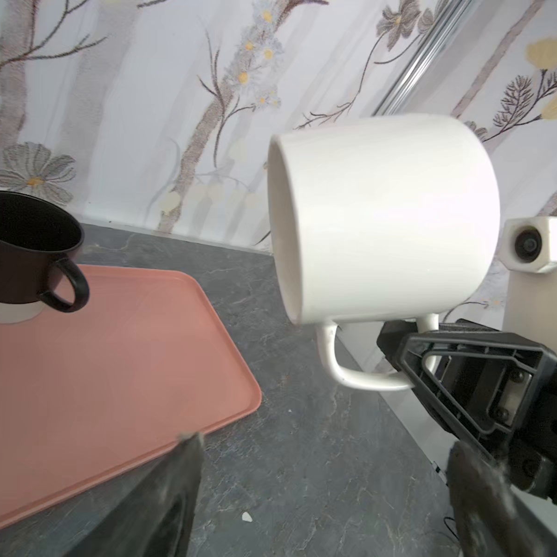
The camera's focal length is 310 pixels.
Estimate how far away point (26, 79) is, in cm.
40.0
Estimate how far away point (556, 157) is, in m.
0.631
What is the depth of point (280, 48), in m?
0.581
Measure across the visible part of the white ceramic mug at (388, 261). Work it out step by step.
True span ≈ 12.6 cm
Endpoints: (376, 117), (400, 389)
Span in the image = √((400 − 376)² + (389 − 117)²) = 273 px
